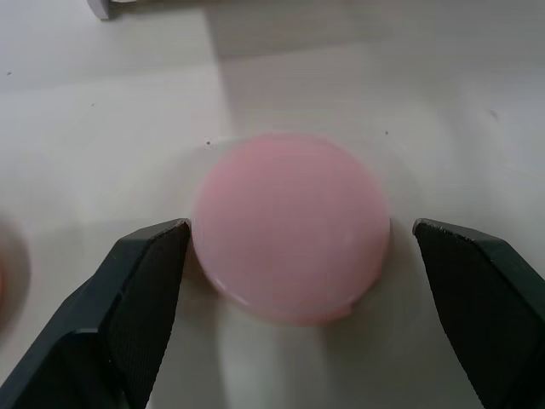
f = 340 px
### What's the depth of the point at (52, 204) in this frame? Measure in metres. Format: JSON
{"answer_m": 0.105}

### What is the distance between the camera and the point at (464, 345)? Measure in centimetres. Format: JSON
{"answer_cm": 7.4}

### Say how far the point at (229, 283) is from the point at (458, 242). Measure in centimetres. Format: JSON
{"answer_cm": 5.7}

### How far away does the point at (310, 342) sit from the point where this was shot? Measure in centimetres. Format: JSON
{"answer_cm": 8.8}

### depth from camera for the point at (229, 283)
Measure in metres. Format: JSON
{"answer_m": 0.086}

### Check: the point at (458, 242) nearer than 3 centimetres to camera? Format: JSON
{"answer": false}

